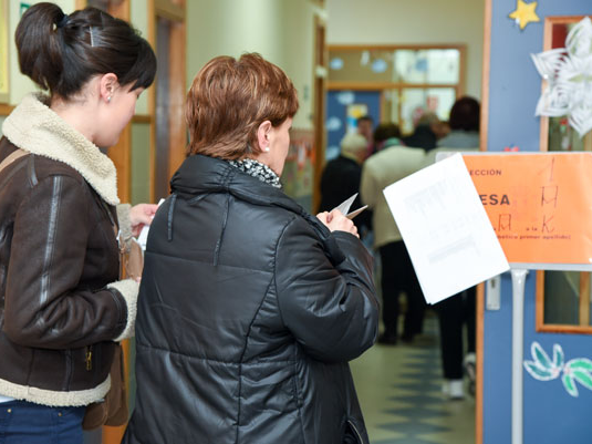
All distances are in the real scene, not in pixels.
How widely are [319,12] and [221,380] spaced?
26.0 feet

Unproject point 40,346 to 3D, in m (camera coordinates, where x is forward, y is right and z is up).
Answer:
(1.69, -0.52, -0.25)

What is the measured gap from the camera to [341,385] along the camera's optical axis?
5.89ft

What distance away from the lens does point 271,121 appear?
1750 mm

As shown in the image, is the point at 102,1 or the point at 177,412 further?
the point at 102,1

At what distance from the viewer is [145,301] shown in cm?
183

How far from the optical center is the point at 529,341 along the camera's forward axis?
315cm

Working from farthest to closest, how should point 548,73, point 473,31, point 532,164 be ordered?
1. point 473,31
2. point 548,73
3. point 532,164

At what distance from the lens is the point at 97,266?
1.81 meters

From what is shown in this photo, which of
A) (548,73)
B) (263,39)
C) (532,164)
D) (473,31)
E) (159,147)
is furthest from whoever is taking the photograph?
(473,31)

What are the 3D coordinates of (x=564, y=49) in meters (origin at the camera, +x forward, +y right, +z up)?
(3.04, 0.99, 0.63)

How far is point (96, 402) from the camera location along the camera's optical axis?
1924 millimetres

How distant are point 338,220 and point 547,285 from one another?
5.19ft

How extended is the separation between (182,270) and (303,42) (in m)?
6.76

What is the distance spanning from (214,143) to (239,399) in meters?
0.53

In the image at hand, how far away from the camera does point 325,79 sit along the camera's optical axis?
9.85 metres

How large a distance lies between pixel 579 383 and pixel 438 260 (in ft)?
3.39

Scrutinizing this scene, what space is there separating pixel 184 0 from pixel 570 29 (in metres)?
2.09

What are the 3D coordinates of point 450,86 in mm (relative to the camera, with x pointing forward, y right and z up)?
(12120, 2263, 1972)

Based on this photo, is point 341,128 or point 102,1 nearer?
point 102,1

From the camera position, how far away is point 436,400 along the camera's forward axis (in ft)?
16.8

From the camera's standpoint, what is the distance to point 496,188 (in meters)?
2.63

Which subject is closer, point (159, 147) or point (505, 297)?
point (505, 297)
